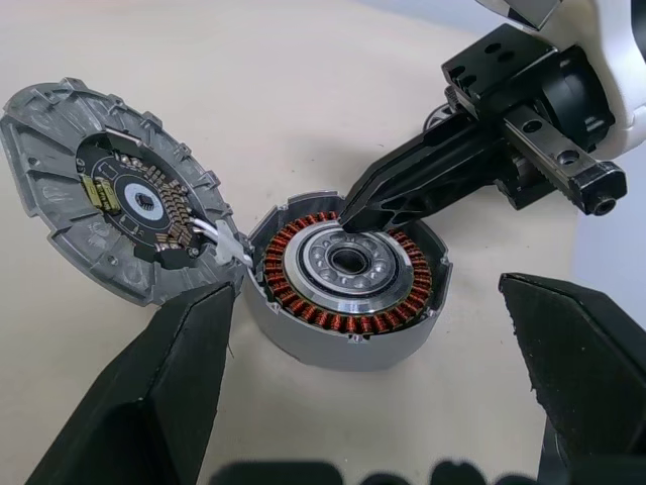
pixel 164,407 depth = 62 mm
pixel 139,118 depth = 138 mm
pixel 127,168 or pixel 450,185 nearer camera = Pixel 127,168
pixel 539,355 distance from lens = 85 mm
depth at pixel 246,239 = 151 mm
